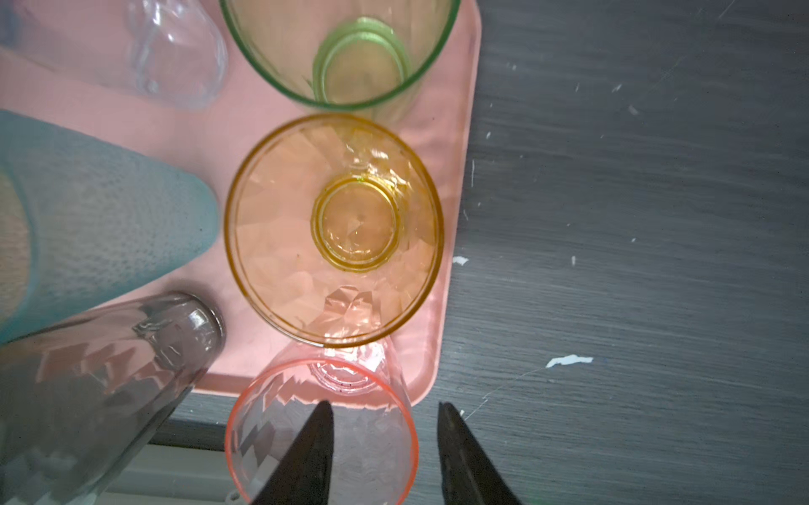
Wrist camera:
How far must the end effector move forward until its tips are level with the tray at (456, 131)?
Approx. 5.5 in.

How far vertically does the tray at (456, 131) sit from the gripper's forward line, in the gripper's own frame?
Up by 2.8 in.

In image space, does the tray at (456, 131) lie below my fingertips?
No.

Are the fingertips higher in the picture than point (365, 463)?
Yes.

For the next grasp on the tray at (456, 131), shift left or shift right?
Right.

